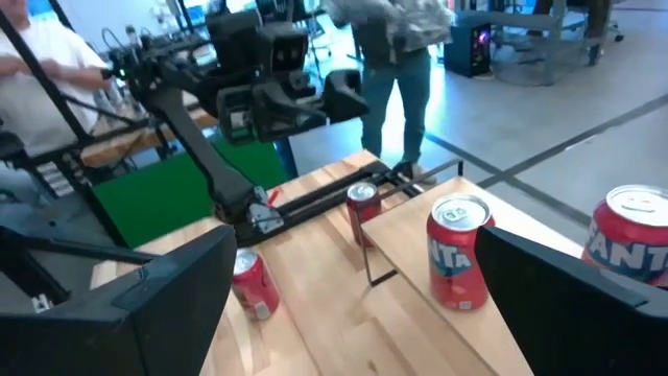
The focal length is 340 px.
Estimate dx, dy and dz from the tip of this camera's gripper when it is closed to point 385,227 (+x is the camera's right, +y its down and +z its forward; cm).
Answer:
(6.9, 4.3, 40.2)

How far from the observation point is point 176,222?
67.05 inches

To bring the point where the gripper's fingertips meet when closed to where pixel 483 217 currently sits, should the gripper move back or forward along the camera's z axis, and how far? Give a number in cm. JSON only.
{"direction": "forward", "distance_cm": 21.5}

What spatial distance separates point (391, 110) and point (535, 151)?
1387 mm

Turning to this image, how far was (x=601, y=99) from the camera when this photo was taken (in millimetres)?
2574

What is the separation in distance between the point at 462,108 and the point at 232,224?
2.70 meters

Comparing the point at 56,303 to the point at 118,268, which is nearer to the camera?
the point at 56,303

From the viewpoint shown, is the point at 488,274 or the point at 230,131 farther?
the point at 230,131

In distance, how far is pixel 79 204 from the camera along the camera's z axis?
5.476 ft

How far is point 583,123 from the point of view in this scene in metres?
2.37

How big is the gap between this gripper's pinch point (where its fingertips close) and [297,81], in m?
0.32

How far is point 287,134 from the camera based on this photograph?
35.9 cm

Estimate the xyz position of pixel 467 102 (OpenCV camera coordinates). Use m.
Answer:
(1.191, -0.733, 3.002)

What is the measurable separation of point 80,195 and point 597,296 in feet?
6.47

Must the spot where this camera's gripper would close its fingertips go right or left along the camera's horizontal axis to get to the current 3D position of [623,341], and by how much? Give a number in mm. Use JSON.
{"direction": "right", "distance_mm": 42}

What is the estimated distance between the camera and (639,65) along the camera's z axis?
2901 millimetres

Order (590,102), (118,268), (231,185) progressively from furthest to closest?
(590,102) > (118,268) > (231,185)

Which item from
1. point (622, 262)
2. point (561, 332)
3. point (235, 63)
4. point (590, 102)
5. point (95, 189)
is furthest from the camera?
point (590, 102)

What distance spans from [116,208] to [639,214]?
71.45 inches

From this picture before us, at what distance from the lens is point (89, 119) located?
1646 millimetres

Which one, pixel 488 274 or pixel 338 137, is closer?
pixel 488 274

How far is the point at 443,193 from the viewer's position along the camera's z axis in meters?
0.54

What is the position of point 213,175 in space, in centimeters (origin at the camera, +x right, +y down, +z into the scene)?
(-23.3, -1.9, 66.8)

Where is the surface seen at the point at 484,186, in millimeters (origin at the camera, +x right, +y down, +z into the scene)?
(915, 3, 2039)

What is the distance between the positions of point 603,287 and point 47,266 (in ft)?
2.73

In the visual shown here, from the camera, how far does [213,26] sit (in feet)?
1.28

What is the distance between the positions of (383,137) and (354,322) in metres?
2.39
